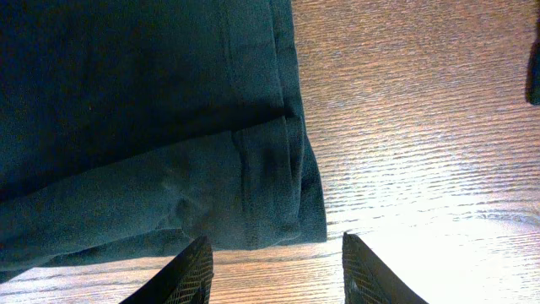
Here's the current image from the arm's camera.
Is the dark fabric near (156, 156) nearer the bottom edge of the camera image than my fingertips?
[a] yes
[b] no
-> [b] no
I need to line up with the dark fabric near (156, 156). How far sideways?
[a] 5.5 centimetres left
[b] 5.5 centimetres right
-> [a] 5.5 centimetres left
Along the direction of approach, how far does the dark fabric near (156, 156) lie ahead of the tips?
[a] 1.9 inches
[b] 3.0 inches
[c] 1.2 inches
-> [a] 1.9 inches
